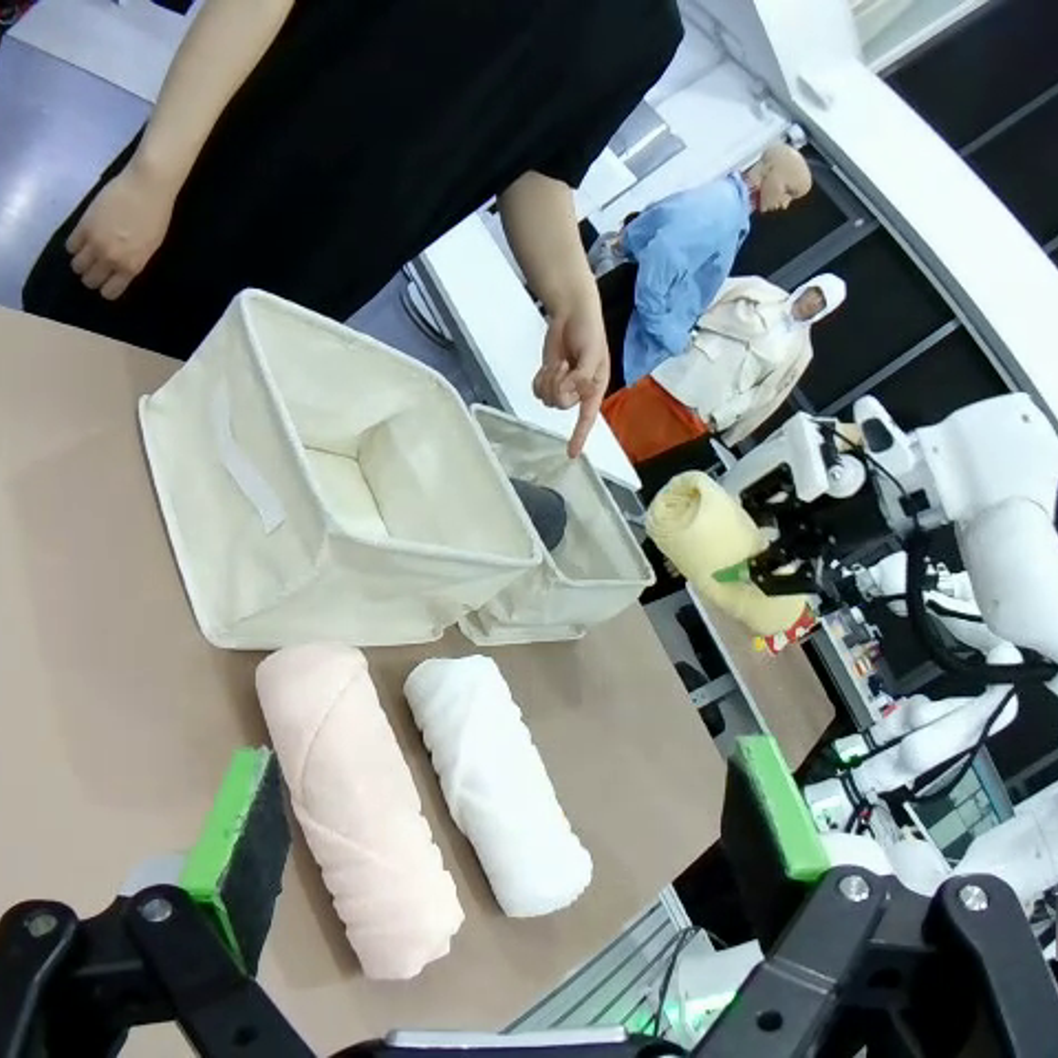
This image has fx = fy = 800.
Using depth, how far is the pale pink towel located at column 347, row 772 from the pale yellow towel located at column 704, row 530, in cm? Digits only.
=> 37.9
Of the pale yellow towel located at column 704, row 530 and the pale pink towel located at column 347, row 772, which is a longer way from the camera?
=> pale yellow towel
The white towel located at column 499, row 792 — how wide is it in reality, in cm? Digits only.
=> 8.1
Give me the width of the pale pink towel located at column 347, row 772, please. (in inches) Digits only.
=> 2.8
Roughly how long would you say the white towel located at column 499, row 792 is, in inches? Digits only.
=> 8.4
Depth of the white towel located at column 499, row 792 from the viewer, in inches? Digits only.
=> 22.6
